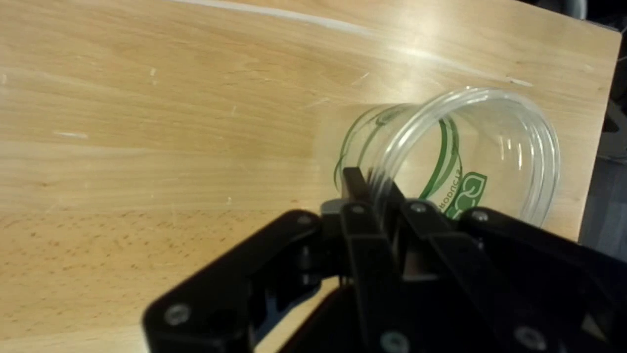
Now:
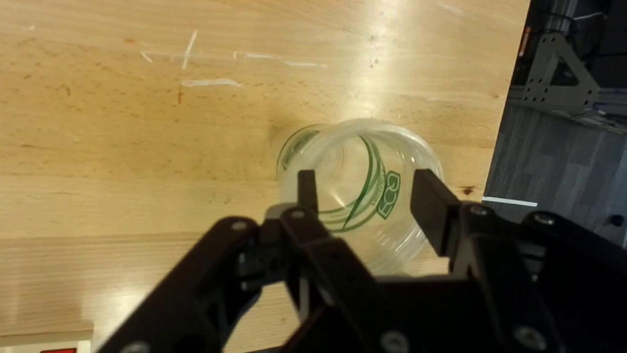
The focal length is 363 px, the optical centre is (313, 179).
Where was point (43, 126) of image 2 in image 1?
hidden
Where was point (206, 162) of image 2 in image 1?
hidden
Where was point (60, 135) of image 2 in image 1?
hidden
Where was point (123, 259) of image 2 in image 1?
out of view
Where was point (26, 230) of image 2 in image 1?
out of view
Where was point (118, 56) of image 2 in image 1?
hidden
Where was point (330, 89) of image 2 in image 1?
hidden
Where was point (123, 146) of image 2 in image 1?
hidden
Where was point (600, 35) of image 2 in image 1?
out of view
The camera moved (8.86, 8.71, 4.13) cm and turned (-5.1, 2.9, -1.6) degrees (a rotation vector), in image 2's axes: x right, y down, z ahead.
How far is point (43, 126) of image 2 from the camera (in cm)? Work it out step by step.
Match in image 1: hidden, so can't triangulate
Depth by eye ~ 23.1 cm
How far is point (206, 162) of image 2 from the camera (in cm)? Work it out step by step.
Match in image 1: hidden, so can't triangulate
Depth by eye ~ 27.4 cm
